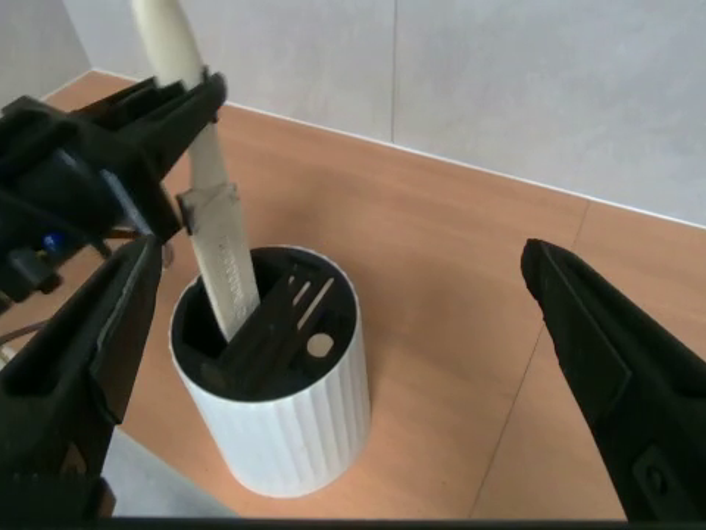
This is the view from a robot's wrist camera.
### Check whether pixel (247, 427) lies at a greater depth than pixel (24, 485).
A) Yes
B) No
A)

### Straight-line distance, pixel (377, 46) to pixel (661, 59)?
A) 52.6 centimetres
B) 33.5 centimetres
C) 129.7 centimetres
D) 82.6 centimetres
B)

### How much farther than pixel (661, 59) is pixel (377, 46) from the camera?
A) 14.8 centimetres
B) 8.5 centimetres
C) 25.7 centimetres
A)

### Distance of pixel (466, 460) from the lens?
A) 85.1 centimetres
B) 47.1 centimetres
B)

